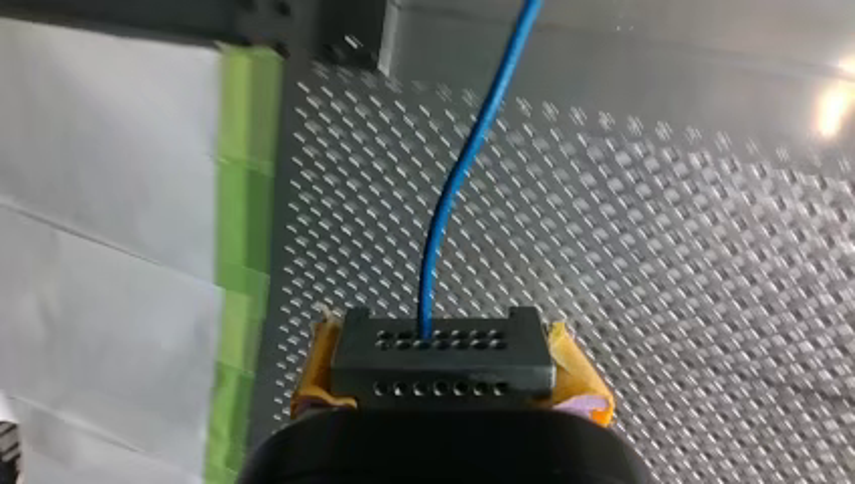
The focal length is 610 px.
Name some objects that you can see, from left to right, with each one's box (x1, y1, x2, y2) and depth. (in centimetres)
- white paper sheet: [0, 18, 220, 280]; 53.7 cm
- white paper sheet: [0, 210, 220, 482]; 63.0 cm
- white paper sheet: [14, 401, 204, 484]; 72.3 cm
- green tape: [206, 46, 284, 484]; 48.4 cm
- textured metal plate: [254, 36, 855, 482]; 44.3 cm

